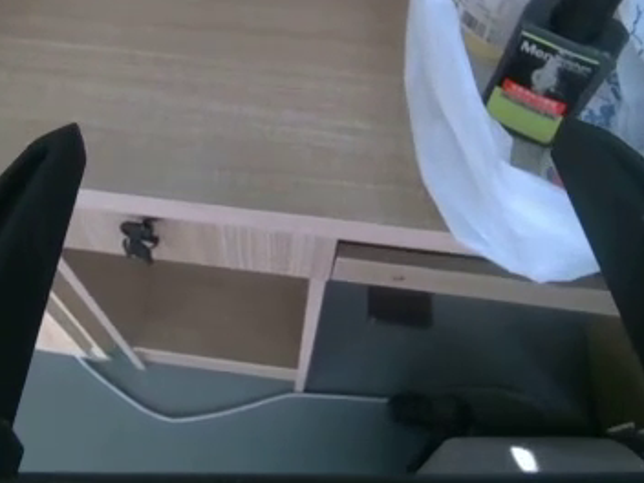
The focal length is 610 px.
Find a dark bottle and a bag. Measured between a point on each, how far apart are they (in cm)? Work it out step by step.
Dark bottle: at (566, 44), depth ≈ 36.1 cm
Bag: at (505, 211), depth ≈ 32.1 cm
Offset in the image plane ≈ 11.1 cm
Depth offset = 36.1 − 32.1 = 4.0 cm
Distance = √(offset in the image plane² + depth offset²) = √(11.1² + 4.0²) = 11.8 cm
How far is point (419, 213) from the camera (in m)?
0.403
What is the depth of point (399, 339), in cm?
106.0
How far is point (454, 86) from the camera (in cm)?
33.8
